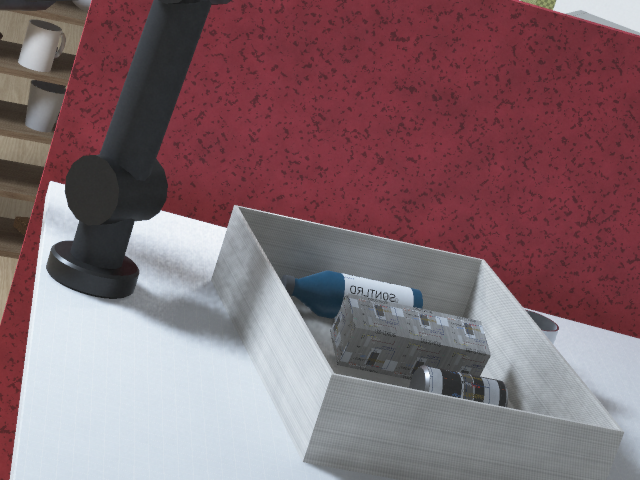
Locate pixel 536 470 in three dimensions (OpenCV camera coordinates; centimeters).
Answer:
(27.3, 29.1, 285.9)

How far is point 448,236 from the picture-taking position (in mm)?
3705

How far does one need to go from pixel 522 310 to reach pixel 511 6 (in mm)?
592

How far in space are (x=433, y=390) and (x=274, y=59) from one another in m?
0.79

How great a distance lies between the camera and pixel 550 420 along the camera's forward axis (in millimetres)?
2838

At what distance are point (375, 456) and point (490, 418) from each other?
5.96 inches

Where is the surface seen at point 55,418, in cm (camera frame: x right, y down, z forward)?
(-31.2, 21.0, 267.4)

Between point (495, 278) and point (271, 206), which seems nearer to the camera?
point (495, 278)

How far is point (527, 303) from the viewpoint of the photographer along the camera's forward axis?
12.312ft

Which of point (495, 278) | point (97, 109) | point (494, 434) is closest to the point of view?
point (494, 434)

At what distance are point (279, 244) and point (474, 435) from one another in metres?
0.61

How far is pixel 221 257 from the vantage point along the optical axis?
329.3 centimetres

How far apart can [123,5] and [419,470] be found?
1.06 metres

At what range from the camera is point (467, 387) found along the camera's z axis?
3.03m

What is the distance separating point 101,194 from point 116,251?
0.308 feet

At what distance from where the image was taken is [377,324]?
3119mm

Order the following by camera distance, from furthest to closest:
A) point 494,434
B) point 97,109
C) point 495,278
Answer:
point 97,109 → point 495,278 → point 494,434

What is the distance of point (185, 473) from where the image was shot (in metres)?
2.64

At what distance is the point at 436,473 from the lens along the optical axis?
2.83 m

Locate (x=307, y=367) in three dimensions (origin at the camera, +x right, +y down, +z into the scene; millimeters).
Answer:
(-16, 159, 2833)

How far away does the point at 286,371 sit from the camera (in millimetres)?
2907

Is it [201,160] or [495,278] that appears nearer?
[495,278]
